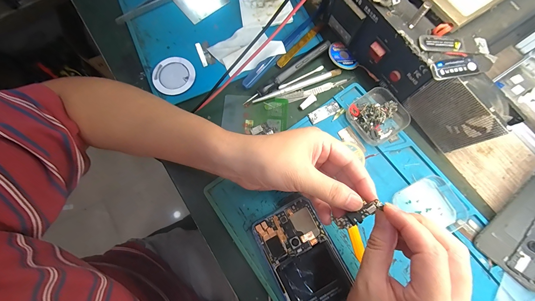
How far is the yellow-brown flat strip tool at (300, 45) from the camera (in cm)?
33.8
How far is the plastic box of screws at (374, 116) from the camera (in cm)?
29.9
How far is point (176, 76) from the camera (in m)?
0.323
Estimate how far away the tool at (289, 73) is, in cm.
32.0
